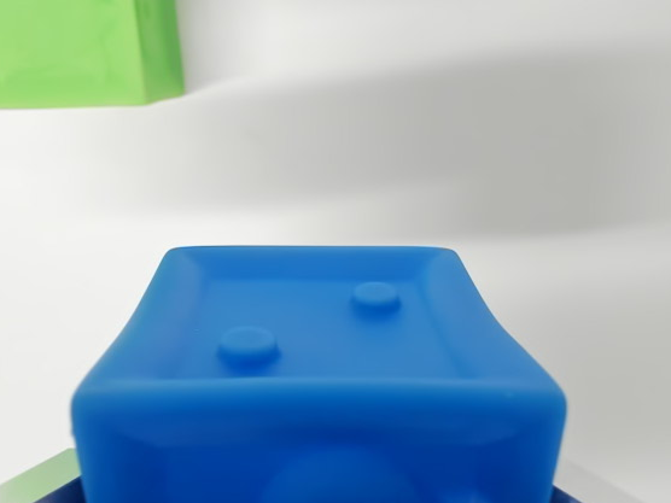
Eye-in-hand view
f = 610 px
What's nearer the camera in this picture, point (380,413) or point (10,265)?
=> point (380,413)
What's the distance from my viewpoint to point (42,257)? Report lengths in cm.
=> 25.4 cm
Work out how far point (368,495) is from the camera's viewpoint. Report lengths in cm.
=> 7.5 cm
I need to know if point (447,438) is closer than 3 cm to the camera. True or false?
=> false
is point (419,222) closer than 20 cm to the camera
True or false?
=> false
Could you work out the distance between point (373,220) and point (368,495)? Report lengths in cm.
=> 17.9 cm
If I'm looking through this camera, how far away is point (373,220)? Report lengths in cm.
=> 24.8 cm
